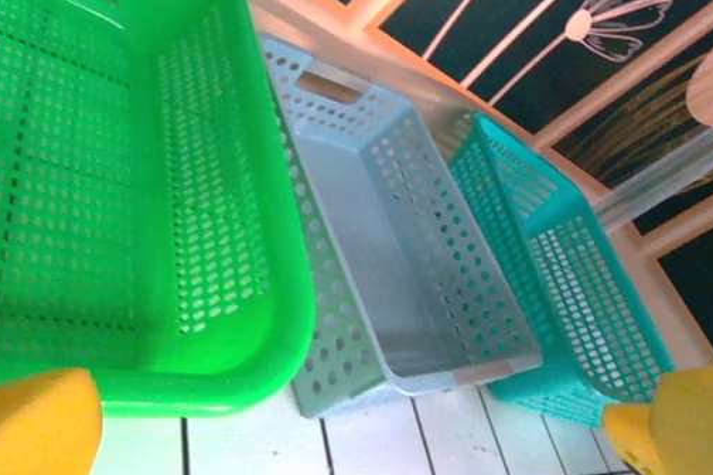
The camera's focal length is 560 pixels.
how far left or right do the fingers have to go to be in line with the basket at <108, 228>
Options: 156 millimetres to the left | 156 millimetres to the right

156 millimetres to the left

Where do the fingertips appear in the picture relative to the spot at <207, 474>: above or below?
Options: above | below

above

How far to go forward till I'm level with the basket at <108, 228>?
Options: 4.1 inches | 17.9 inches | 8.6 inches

8.6 inches

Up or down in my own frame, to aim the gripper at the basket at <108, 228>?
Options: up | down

down

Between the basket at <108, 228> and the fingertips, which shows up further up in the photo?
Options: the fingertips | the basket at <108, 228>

the basket at <108, 228>

